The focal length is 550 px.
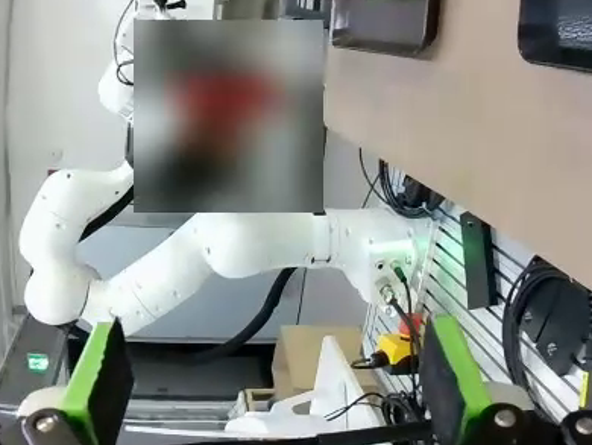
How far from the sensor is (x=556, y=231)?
0.437 m

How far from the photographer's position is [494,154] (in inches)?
21.02

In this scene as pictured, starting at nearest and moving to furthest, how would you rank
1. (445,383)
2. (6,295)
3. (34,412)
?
(34,412)
(445,383)
(6,295)

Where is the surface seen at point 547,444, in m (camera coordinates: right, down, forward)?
(0.049, 0.044, 0.094)

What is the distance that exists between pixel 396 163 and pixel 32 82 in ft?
13.030

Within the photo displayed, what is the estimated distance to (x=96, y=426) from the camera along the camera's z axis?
108 mm

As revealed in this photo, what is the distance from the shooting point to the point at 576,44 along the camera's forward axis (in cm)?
39.9

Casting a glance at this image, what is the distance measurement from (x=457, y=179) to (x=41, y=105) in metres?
4.109

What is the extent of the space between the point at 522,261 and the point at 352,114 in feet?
1.331

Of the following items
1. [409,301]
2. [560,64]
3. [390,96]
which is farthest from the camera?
[409,301]

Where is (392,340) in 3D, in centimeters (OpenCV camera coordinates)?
(16.8, 20.6, 93.6)

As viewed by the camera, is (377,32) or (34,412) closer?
(34,412)

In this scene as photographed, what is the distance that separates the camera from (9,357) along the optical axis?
4.118 metres

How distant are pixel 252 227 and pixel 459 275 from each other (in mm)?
346

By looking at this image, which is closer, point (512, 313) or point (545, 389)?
point (545, 389)

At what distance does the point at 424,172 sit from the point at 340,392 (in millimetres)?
672

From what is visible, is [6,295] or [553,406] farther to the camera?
[6,295]

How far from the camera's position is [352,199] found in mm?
3515

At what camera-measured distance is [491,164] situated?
1.764ft

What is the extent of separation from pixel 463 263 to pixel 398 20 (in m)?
0.385

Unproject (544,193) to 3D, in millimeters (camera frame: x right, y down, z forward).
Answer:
(219, -22, 453)

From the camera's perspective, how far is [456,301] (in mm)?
867

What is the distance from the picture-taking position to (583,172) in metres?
0.402
